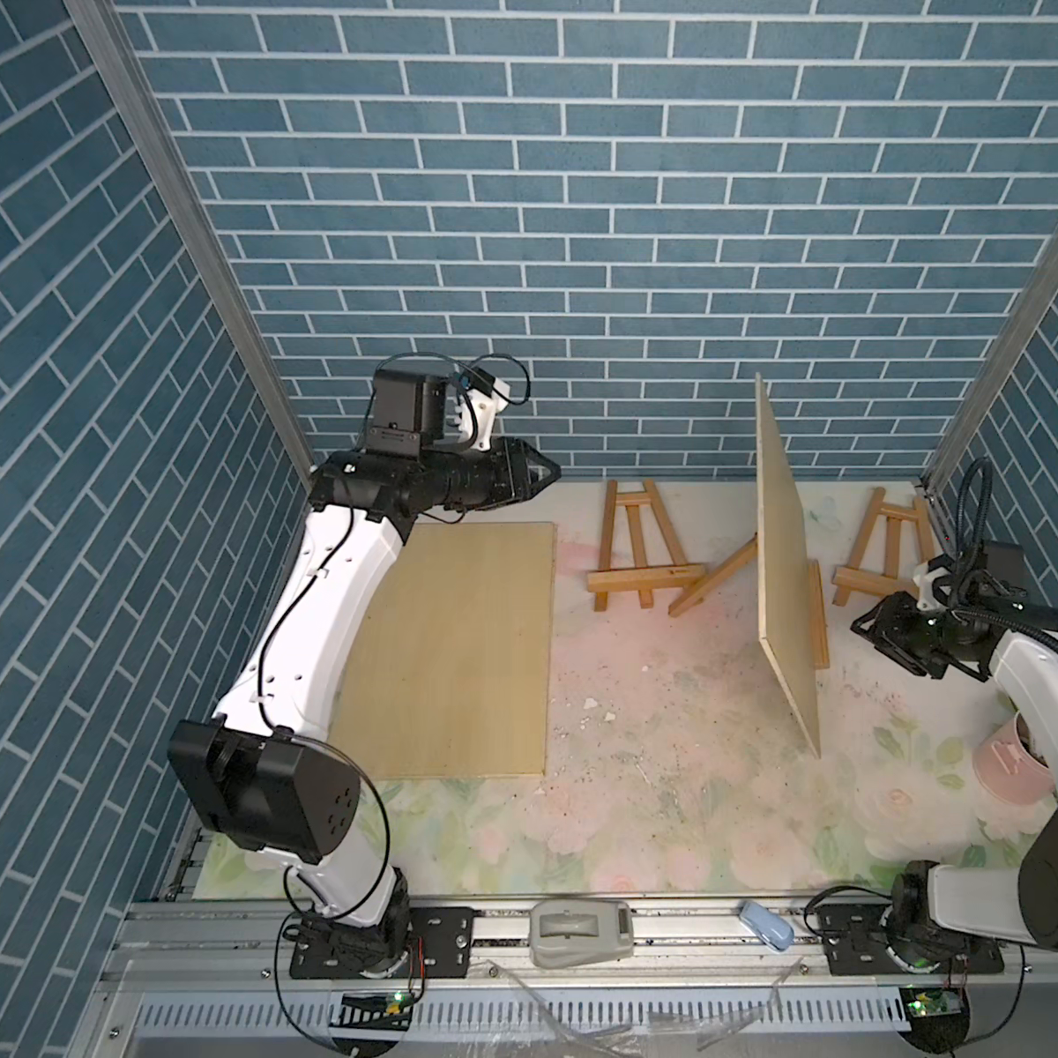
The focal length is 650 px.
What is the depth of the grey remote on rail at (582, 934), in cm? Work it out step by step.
Physical size ≈ 7.7 cm
Endpoints: (582, 899), (582, 968)
Apparent size = 968 − 899 = 69 px
Distance = focal length × physical size / apparent size = 650 × 7.7 / 69 = 72.5 cm
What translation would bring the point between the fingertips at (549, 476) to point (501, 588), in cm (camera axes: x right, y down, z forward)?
-10.4, 15.3, 30.5
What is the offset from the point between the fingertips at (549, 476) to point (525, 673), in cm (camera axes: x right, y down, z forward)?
-5.5, 27.4, 22.2
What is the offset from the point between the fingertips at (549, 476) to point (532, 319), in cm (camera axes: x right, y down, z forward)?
-4.7, -26.9, 25.6
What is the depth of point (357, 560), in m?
0.50
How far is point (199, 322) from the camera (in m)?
0.92
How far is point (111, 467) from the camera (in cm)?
74.4
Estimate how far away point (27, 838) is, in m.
0.63
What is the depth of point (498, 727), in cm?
90.9
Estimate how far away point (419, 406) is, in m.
0.58
